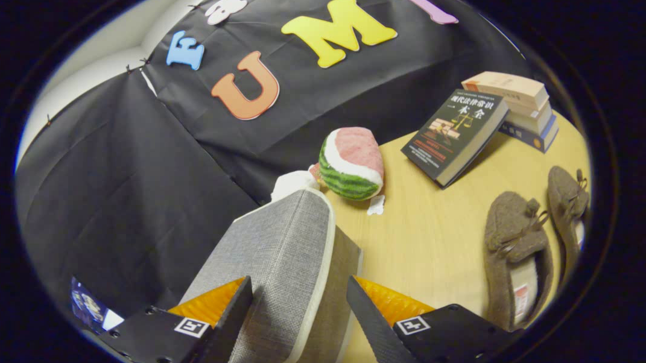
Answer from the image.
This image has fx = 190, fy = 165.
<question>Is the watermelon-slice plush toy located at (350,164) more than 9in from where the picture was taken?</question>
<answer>yes</answer>
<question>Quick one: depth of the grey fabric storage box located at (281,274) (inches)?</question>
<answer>5.6in</answer>
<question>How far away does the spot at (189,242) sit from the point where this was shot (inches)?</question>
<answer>29.6in</answer>
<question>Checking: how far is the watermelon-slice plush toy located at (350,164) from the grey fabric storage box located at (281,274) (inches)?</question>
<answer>11.8in</answer>
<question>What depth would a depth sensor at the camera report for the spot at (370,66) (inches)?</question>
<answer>22.0in</answer>
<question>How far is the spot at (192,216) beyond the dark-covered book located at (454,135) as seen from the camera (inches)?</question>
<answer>18.5in</answer>
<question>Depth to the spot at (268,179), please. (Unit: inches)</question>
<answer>37.3in</answer>
